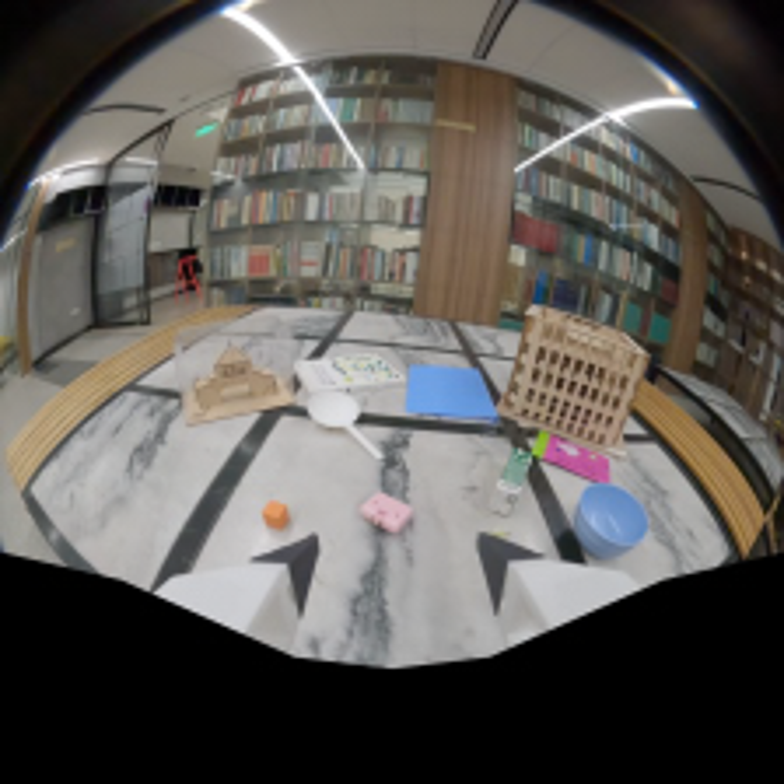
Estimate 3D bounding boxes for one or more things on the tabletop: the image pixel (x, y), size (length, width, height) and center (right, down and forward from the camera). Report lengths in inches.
orange cube: [274, 512]; [1.3, 1.1, 1.4]; [-6.4, 7.2, 15.4] in
pink toy block: [386, 512]; [2.7, 2.1, 0.8]; [-0.3, 7.3, 17.2] in

